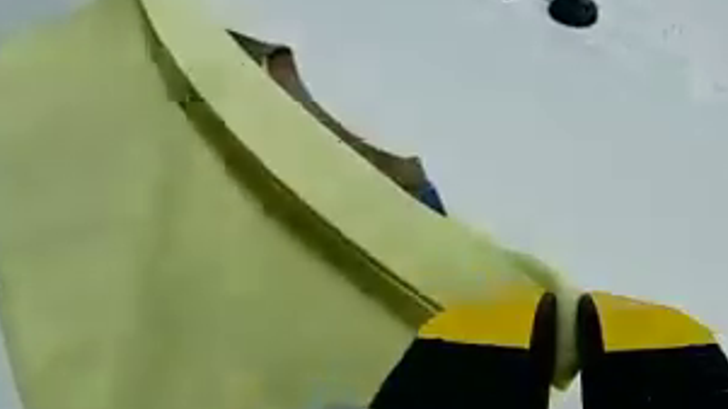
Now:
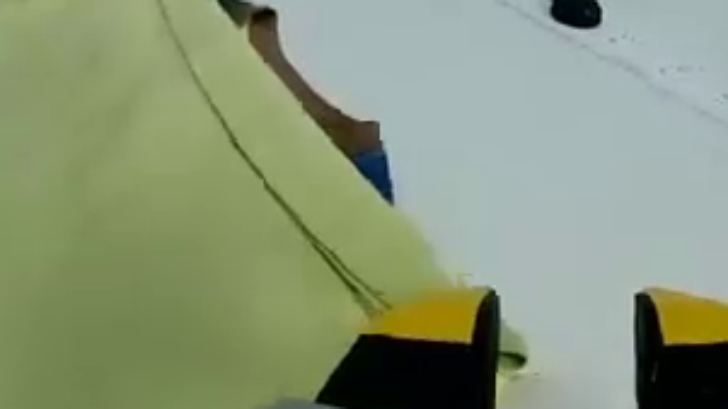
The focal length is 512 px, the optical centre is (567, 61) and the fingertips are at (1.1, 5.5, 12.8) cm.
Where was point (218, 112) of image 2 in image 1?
[259, 158]
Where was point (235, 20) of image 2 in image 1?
[257, 61]
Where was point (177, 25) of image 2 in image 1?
[201, 79]
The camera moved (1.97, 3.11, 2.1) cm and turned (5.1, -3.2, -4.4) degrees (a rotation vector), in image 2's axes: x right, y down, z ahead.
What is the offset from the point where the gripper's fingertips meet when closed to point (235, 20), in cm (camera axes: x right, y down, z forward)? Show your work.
Same point in image 1: (257, 61)
Lens distortion: noticeable, but triangulation still works here
Corrected for the turn = (257, 61) rotated by (-5.1, 3.2, 4.4) degrees = (293, 84)
Disparity in y = 84 - 20 = 64 px
Pixels from centre = 84 - 61 = 23 px
Depth = (focal length * move down - pixels from centre * move ahead) / disparity = (512 * 3.11 - 23 * 2.1) / 64 = (1592.32 - 48.3) / 64 = 1544.02 / 64 = 24.1 cm
Right of the camera ≈ -18.5 cm
Down from the camera ≈ -2.3 cm
From the fingertips = (right, down, depth) - fingertips = (-18.5, -2.3, 24.1) - (1.1, 5.5, 12.8) = (-19.6, -7.8, 11.3) cm
Between the fingers? no
